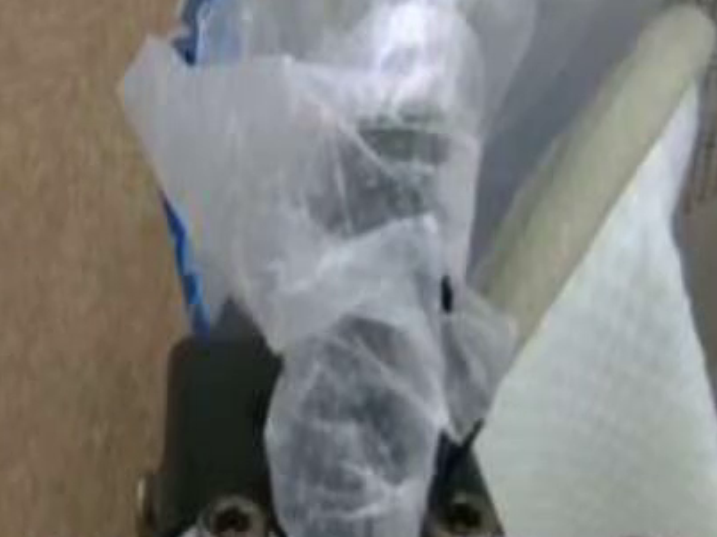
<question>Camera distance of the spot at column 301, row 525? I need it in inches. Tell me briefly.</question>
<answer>I'd say 3.9 in.</answer>
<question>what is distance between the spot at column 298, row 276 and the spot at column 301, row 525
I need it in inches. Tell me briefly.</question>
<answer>About 0.9 in.</answer>
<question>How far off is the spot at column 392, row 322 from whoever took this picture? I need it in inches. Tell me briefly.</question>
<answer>About 4.1 in from the camera.</answer>
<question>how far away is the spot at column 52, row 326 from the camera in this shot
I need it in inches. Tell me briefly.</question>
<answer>Around 16.2 in.</answer>
